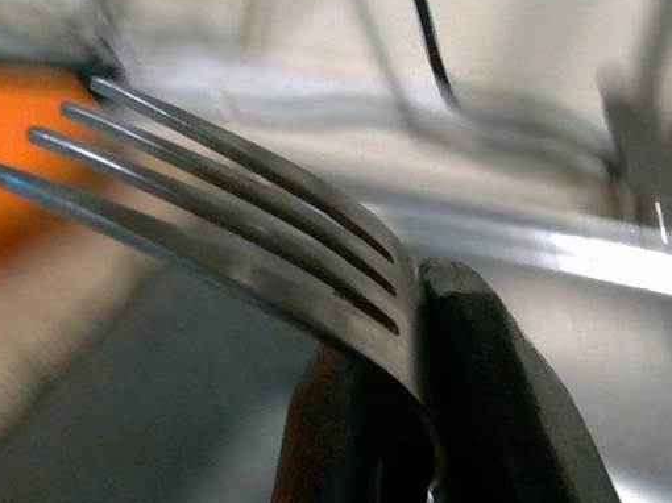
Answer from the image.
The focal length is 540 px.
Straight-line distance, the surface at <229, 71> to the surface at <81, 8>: 0.129 m.
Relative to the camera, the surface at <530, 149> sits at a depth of 0.327 m.
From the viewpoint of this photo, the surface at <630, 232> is 0.286 m away.
